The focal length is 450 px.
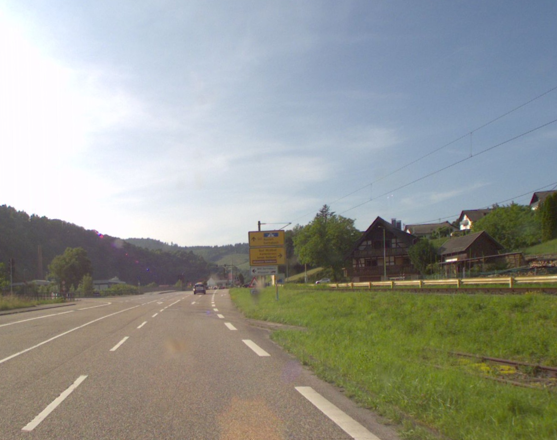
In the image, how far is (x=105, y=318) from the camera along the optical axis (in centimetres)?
1810

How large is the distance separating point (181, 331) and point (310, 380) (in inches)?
292

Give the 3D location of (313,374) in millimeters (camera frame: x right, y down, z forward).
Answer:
(521, 2476, 7362)

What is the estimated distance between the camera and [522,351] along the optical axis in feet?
33.1

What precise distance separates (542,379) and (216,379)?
4.41 metres

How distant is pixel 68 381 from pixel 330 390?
3810 millimetres

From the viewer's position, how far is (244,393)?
5.89 metres

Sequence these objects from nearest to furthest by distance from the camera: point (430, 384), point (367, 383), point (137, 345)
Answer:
point (430, 384) < point (367, 383) < point (137, 345)

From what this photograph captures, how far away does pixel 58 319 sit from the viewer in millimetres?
17022

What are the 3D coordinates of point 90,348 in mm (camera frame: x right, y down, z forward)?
(-4336, 2881, 9432)

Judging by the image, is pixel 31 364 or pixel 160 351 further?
pixel 160 351

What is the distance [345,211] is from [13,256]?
63.2 metres

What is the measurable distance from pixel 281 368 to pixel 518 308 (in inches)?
280

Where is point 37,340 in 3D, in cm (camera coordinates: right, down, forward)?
(-637, 308, 1053)

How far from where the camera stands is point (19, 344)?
963 cm

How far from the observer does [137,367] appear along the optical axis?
7344 millimetres

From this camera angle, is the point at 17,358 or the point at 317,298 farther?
the point at 317,298

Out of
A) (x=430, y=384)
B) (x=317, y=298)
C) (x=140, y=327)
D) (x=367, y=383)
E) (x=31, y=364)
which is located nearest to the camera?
(x=430, y=384)

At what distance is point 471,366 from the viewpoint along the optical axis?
7.75 metres

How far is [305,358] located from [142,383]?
3595 millimetres

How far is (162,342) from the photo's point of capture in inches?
428

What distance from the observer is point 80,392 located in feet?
18.2

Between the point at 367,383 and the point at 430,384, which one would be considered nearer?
the point at 430,384
